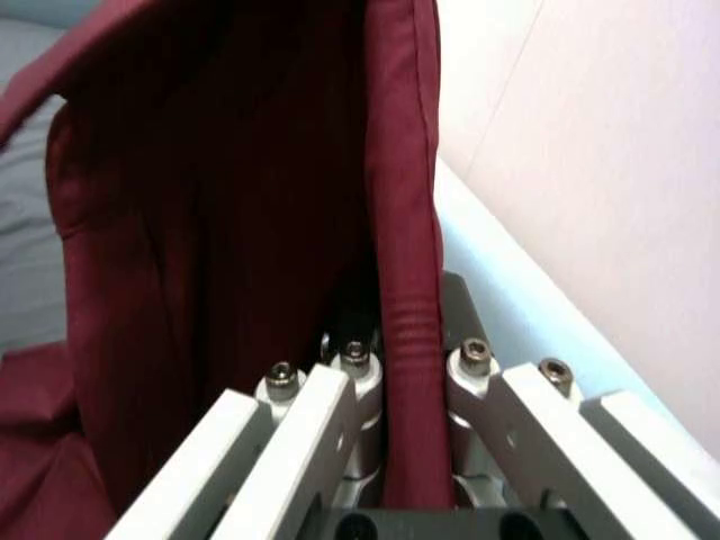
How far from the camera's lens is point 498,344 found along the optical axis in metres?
0.543

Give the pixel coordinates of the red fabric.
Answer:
(405, 293)
